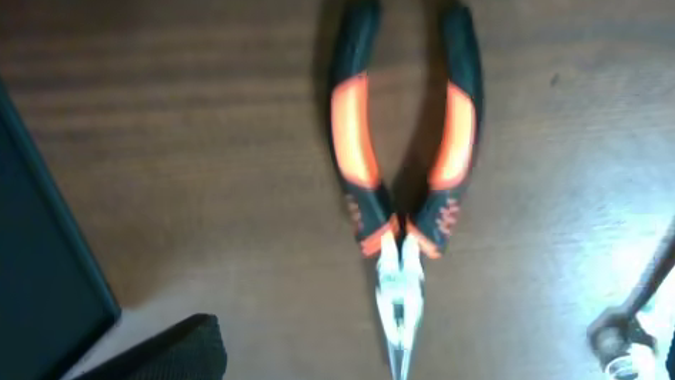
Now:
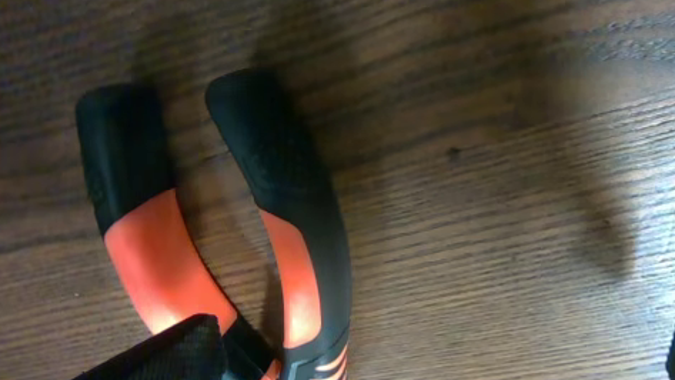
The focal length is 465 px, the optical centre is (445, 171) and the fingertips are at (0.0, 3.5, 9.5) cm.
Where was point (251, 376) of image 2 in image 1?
[388, 210]
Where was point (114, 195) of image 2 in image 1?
[357, 64]
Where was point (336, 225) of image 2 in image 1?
[481, 114]
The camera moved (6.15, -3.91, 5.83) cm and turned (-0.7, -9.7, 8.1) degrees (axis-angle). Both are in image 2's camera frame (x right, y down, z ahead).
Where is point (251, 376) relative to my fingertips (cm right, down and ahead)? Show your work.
In image 1: (388, 210)
Lens distortion: small
Corrected for the turn = (388, 210) rotated by (0.7, 9.7, -8.1) degrees = (472, 206)
Shift in x = 472 - 251 = 221 px
Pixels from centre = 472 - 445 = 27 px
Depth = (focal length * move right - pixels from centre * move ahead) / shift = (465 * 6.15 - 27 * 5.83) / 221 = (2859.75 - 157.41) / 221 = 2702.34 / 221 = 12.2 cm
Right of the camera = (x - centre x) * depth / focal length = (251 - 445) * 12.2 / 465 = -5.1 cm
Down from the camera = (y - centre y) * depth / focal length = (376 - 171) * 12.2 / 465 = 5.4 cm
From the fingertips = (right, down, depth) - fingertips = (-5.1, 5.4, 12.2) - (0.0, 3.5, 9.5) = (-5.1, 1.9, 2.7) cm
Between the fingers? no
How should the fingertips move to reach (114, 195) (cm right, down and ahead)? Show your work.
In image 1: (357, 64)
Lens distortion: small
Corrected for the turn = (357, 64) rotated by (0.7, 9.7, -8.1) degrees = (422, 68)
Shift in x = 422 - 114 = 308 px
Pixels from centre = 422 - 445 = -23 px
Depth = (focal length * move right - pixels from centre * move ahead) / shift = (465 * 6.15 - (-23) * 5.83) / 308 = (2859.75 - (-134.09)) / 308 = 2993.84 / 308 = 9.7 cm
Right of the camera = (x - centre x) * depth / focal length = (114 - 445) * 9.7 / 465 = -6.9 cm
Down from the camera = (y - centre y) * depth / focal length = (195 - 171) * 9.7 / 465 = 0.5 cm
From the fingertips = (right, down, depth) - fingertips = (-6.9, 0.5, 9.7) - (0.0, 3.5, 9.5) = (-6.9, -3.0, 0.2) cm
Between the fingers? no
